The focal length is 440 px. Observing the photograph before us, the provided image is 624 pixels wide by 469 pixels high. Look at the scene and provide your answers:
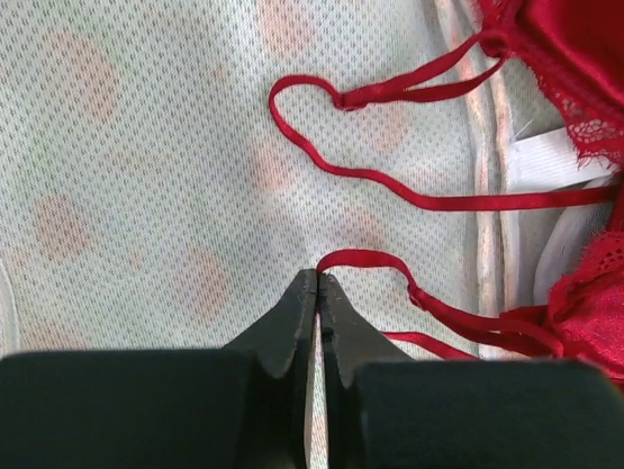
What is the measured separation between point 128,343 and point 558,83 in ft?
0.616

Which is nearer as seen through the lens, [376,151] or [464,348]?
[376,151]

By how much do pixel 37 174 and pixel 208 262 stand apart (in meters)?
0.066

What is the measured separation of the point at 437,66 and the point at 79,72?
0.126 meters

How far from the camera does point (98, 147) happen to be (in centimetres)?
15.5

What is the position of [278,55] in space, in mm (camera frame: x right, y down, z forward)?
(-12, -65, 158)

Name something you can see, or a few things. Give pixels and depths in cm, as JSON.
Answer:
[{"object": "thin red strap", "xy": [360, 256], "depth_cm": 17.8}]

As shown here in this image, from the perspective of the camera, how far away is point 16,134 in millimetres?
149

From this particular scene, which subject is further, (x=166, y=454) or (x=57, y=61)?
(x=57, y=61)

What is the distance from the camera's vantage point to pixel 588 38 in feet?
0.483

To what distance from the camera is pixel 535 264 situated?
0.596ft

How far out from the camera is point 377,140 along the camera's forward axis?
17.1 centimetres

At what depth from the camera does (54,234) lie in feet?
0.516

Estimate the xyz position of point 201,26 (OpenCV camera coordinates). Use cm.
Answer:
(-3.8, -7.2, 15.2)

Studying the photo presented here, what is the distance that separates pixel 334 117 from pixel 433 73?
4.0 cm

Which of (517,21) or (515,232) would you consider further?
(515,232)

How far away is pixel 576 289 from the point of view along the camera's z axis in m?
0.158

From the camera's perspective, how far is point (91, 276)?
162 mm
